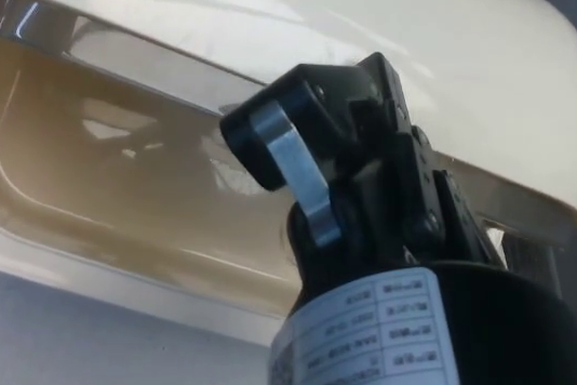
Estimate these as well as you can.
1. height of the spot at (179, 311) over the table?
Its height is 14.1 cm.
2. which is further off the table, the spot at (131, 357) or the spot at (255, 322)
The spot at (255, 322) is higher.
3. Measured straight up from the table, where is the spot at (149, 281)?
Its height is 14.0 cm.
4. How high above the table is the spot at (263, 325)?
Its height is 13.2 cm.
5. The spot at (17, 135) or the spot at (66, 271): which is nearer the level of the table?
It's the spot at (17, 135).
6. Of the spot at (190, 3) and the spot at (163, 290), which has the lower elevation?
It's the spot at (163, 290).
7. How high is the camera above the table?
It's 50.3 cm up.
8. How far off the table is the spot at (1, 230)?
It's 14.1 cm up.
